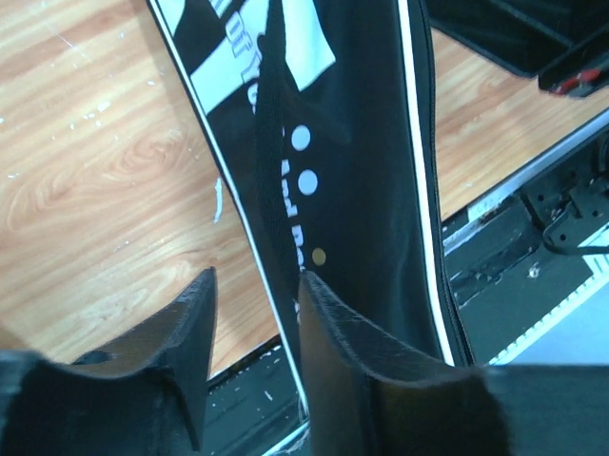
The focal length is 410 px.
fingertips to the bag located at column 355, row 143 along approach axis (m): 0.061
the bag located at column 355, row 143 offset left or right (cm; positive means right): 4.2
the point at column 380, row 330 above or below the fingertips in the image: below
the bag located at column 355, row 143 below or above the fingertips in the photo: above
